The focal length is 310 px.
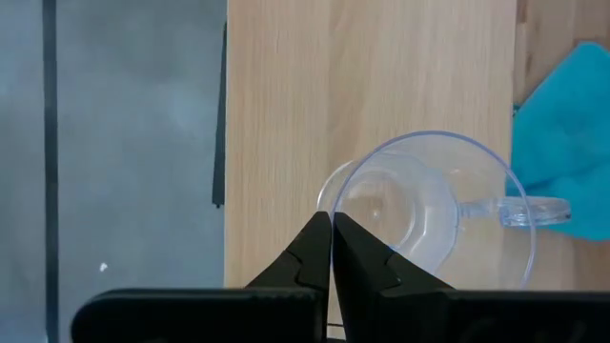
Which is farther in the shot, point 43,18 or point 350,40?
point 43,18

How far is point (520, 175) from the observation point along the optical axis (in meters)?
0.309

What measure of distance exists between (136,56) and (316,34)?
137.3 cm

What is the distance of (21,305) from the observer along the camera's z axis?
1.435m

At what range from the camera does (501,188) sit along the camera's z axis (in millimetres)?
179

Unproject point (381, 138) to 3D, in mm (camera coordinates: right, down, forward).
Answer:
(52, -25, 216)

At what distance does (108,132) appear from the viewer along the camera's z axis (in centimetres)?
134.3

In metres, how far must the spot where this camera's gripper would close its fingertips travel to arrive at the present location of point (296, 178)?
0.119

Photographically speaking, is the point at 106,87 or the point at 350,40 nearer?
the point at 350,40

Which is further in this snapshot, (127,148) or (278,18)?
(127,148)

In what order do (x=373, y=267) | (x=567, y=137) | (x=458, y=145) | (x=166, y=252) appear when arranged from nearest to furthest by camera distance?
(x=373, y=267), (x=458, y=145), (x=567, y=137), (x=166, y=252)

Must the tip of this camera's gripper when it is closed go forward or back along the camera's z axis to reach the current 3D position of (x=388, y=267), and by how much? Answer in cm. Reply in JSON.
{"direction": "back", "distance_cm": 4.3}

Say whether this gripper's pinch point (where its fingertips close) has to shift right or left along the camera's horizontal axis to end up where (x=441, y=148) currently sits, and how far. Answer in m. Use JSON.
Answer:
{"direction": "right", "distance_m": 0.065}

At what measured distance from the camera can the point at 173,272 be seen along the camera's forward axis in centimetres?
132.1

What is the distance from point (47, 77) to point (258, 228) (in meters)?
1.674

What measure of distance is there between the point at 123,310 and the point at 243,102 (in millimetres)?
206

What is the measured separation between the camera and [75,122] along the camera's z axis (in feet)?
4.477

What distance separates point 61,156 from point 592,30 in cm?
176.9

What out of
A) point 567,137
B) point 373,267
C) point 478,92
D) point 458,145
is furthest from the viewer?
point 567,137

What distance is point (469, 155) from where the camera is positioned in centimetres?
17.6

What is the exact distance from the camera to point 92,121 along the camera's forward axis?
1.352 meters

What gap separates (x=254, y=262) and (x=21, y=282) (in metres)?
1.820

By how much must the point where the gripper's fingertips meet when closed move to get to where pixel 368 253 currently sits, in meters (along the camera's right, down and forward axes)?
(0.004, 0.000, -0.036)

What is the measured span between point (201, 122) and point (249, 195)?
114.9 cm

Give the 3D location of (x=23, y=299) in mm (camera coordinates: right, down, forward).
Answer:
(-1329, 588, 1432)

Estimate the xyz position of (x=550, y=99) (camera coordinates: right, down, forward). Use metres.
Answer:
(0.244, -0.075, 0.307)

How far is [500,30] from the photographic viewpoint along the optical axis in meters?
0.199
